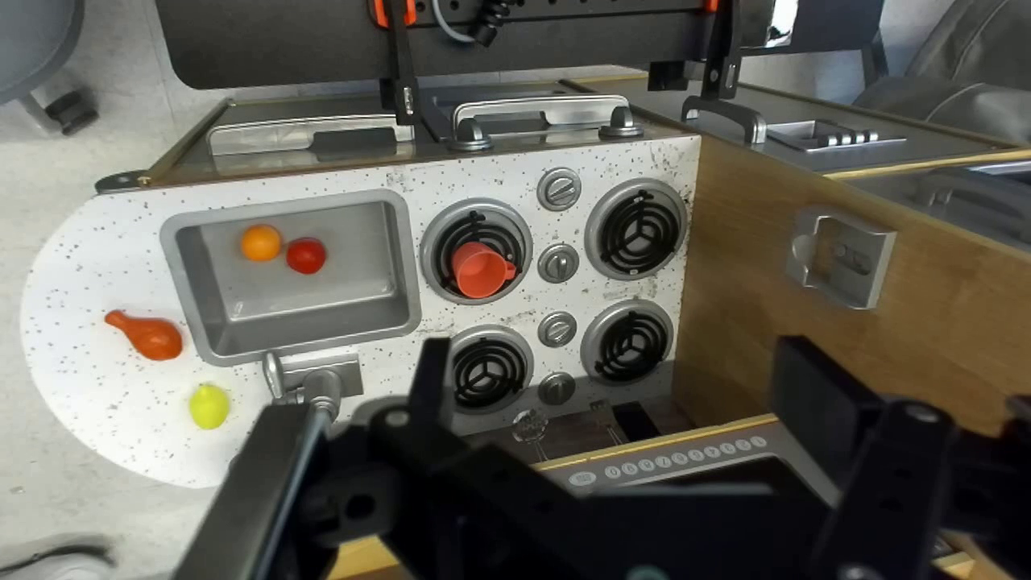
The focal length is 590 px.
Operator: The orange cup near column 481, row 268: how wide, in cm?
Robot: roughly 6.3 cm
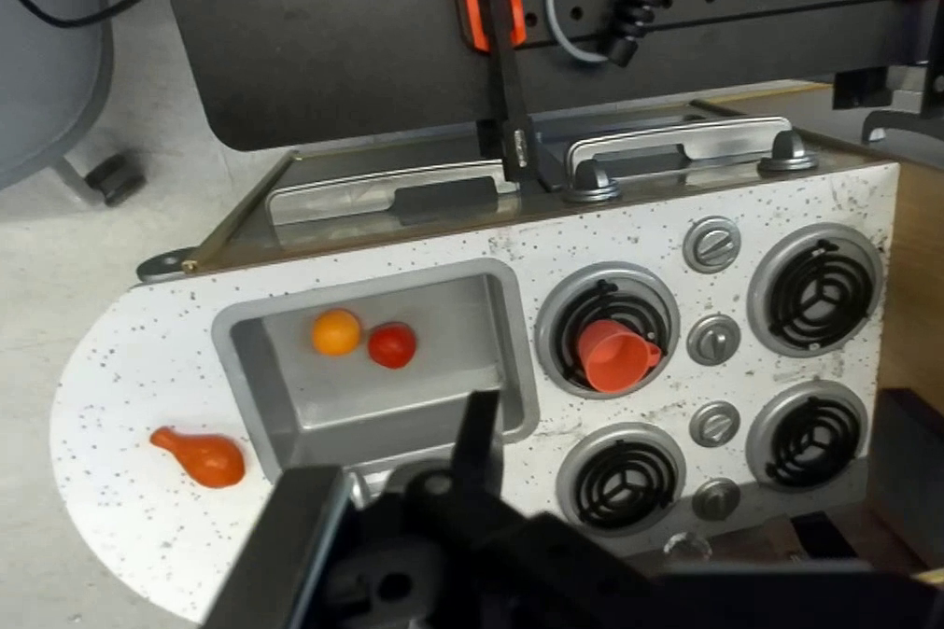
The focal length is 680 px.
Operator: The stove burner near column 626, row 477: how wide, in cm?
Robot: roughly 10.4 cm
